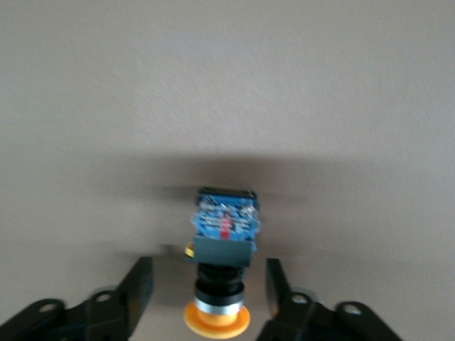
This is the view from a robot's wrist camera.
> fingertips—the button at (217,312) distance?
2.3 cm
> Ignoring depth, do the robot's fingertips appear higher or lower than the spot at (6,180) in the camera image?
lower
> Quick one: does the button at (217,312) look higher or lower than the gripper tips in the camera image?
lower
